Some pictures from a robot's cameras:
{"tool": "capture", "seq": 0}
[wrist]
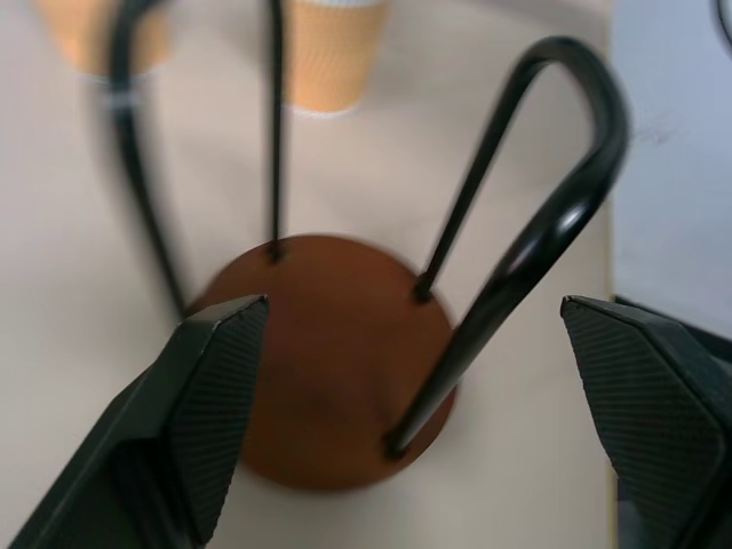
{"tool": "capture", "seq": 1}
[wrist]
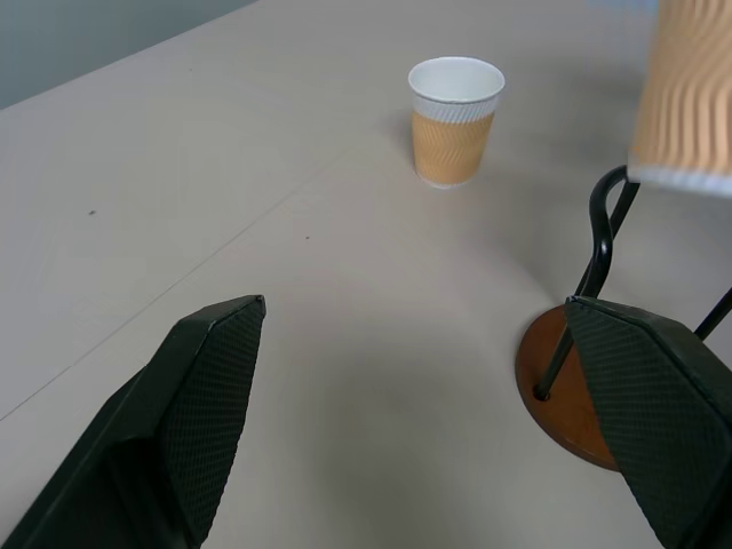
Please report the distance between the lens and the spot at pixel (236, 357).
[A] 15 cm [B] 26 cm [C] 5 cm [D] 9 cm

D

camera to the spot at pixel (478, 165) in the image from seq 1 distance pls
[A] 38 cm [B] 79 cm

A

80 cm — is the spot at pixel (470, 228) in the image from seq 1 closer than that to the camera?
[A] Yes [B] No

A

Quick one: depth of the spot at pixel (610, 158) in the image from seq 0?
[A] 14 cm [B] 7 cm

B

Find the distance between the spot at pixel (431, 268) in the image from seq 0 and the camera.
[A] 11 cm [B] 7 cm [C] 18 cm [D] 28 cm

C

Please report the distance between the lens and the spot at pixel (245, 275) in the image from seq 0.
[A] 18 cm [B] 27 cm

A

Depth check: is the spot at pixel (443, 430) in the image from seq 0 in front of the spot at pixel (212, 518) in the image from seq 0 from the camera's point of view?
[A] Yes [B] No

B

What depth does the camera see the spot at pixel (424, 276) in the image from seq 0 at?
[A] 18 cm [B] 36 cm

A

